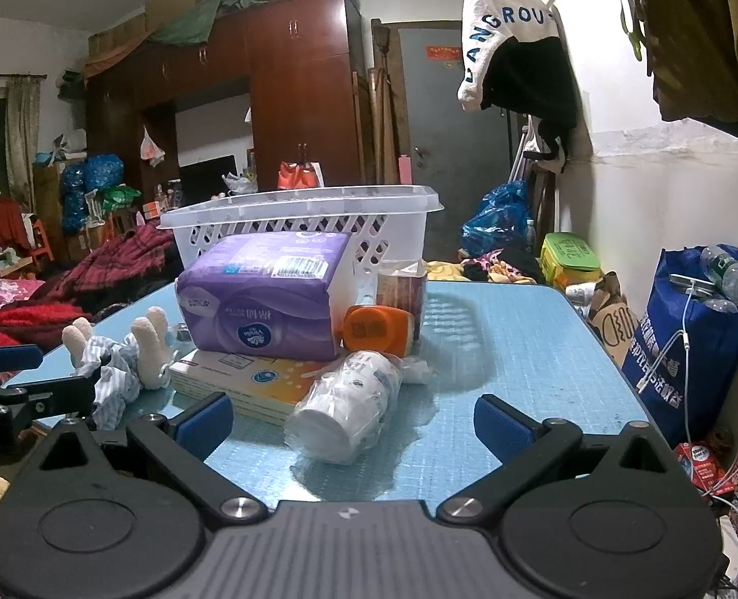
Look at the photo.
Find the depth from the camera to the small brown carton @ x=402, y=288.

About 32 cm

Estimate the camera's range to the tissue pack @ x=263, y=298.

About 25 cm

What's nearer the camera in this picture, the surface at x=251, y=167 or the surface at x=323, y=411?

The surface at x=323, y=411

